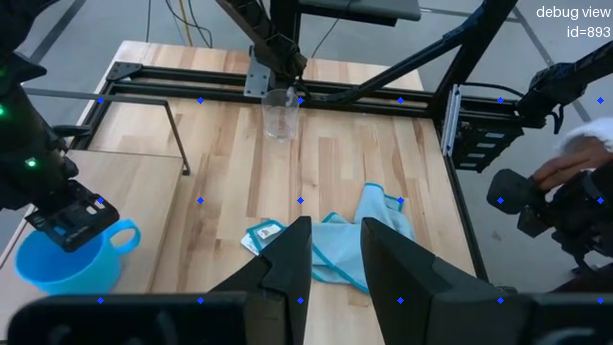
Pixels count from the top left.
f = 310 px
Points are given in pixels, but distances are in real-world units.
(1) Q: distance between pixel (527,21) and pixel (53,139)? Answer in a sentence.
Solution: The distance separating pixel (527,21) and pixel (53,139) is roughly 375.6 centimeters.
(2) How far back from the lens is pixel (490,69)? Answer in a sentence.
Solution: From the look of it, pixel (490,69) is 235.6 centimeters from the camera.
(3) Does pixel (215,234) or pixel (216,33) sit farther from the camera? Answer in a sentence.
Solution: Of the two, pixel (215,234) and pixel (216,33), the farther is pixel (216,33).
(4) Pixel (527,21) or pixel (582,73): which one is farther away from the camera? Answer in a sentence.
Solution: Comparing pixel (527,21) with pixel (582,73), the object at greater depth is pixel (527,21).
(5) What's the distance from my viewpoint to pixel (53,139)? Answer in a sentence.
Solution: The range from the camera to pixel (53,139) is 29.5 centimeters.
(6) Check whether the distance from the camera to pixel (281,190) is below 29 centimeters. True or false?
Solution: false
